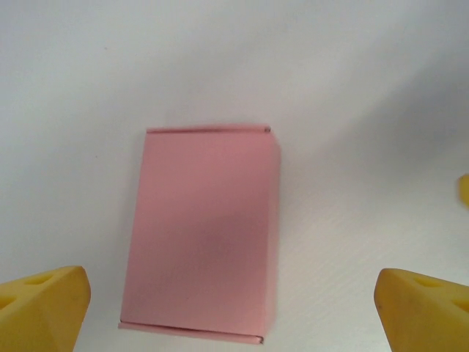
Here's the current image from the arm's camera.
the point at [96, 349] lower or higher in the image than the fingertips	lower
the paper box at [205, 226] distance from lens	19.7 cm
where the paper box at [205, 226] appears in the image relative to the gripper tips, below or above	above
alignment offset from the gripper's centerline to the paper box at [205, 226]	left: 2.1 cm, then down: 4.6 cm
